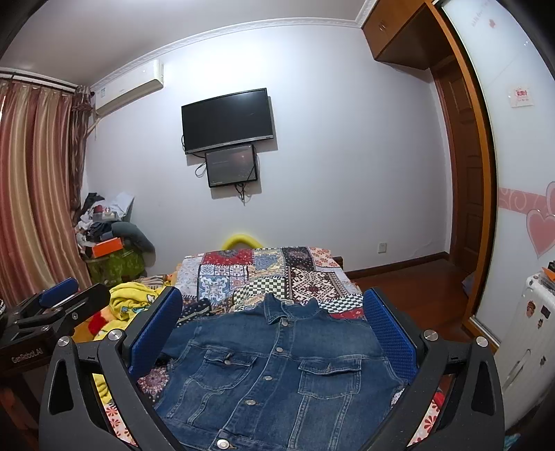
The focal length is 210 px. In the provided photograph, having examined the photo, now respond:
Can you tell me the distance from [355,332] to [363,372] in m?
0.139

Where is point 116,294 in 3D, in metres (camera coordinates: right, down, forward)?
(-0.595, 0.246, 0.643)

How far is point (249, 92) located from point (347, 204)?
121.4 cm

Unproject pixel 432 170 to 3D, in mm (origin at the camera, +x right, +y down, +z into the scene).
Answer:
(1579, -585, 1594)

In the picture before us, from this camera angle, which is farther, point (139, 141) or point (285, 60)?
point (139, 141)

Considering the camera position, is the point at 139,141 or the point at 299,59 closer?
the point at 299,59

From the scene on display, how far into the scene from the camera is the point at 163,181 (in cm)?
167.7

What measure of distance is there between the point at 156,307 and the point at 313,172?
1.682m

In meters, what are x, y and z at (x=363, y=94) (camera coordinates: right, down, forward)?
(0.805, -1.180, 1.468)

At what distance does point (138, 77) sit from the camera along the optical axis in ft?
4.278

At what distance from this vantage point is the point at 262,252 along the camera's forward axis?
105.5cm

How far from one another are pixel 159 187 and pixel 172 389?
1.745 meters

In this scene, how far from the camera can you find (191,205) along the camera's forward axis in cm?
172.5

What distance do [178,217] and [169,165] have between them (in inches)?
18.23

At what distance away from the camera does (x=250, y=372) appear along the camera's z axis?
38.4 centimetres

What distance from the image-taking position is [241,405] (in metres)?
0.248

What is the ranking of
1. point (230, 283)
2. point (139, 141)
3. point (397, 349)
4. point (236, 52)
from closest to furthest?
1. point (397, 349)
2. point (230, 283)
3. point (236, 52)
4. point (139, 141)

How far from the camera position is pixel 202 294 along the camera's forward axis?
0.828m

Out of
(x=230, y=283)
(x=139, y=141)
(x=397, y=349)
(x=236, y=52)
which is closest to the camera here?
(x=397, y=349)

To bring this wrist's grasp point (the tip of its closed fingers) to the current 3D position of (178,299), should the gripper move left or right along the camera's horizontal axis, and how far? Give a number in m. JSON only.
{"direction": "left", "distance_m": 0.050}

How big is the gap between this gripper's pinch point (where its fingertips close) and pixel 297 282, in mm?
718

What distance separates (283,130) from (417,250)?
1.716 meters

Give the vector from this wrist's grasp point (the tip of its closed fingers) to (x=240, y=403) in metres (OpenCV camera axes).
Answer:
(-0.049, 0.236, 0.124)

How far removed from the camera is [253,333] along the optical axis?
20.71 inches

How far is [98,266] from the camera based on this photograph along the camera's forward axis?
1.361m

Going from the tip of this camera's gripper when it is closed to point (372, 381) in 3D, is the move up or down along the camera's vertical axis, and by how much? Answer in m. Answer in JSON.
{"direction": "down", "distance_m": 0.252}
